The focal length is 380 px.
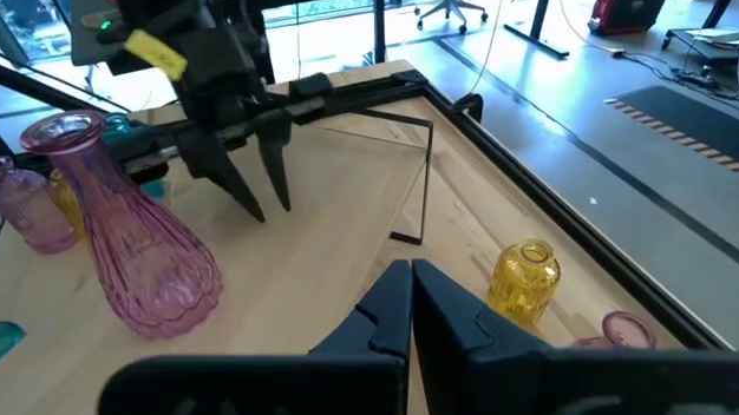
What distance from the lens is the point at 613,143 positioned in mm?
2084

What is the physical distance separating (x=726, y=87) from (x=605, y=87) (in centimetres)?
76.2

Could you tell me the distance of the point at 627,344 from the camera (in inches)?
11.05

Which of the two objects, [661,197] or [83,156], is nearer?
[83,156]

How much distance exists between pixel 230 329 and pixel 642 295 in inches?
17.11

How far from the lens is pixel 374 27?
2.45m

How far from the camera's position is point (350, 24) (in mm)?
3381

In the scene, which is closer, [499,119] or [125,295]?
[125,295]

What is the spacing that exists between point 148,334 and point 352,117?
0.56 meters

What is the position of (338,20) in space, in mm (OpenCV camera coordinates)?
(-283, -1692, 3463)

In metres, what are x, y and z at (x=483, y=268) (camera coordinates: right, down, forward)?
(0.141, 0.075, 0.471)

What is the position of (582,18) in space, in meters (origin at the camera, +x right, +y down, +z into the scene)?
(1.862, -1.657, 3.302)

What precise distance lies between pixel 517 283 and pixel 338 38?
3.18 metres

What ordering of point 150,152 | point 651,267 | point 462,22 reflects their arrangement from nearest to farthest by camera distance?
1. point 150,152
2. point 651,267
3. point 462,22

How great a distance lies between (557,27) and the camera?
3298 millimetres

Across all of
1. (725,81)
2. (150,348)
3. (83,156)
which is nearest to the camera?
(83,156)

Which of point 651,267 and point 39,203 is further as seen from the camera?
point 651,267

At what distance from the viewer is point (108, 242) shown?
21.6cm

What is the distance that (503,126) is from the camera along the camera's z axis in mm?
2257

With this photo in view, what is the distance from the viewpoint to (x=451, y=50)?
3062 millimetres

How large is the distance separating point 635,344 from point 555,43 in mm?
3405

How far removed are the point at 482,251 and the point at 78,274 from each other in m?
0.51

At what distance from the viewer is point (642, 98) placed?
2.41 meters
